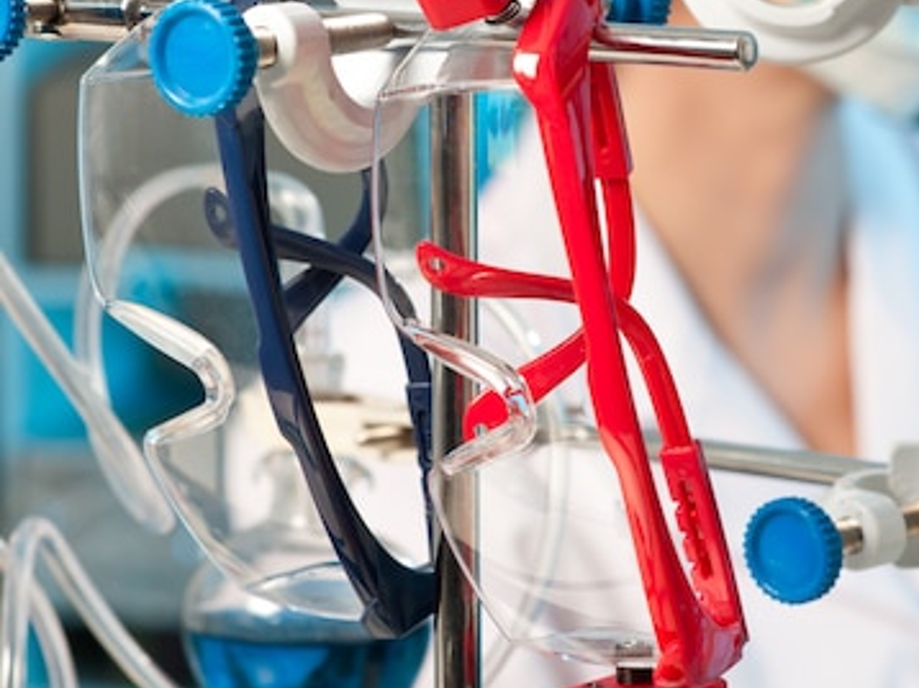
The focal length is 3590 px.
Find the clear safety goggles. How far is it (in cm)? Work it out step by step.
Pixel: (260, 347)
Endpoints: (127, 39), (383, 635)
Apparent size = √((383 - 127)² + (635 - 39)²) = 649 px
Real size ≈ 16.3 cm
Distance from the camera = focal length × real size / apparent size = 3590 × 16.3 / 649 = 90.2 cm
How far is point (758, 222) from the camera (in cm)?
192.5
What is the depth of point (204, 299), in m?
0.899
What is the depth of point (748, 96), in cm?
196.0
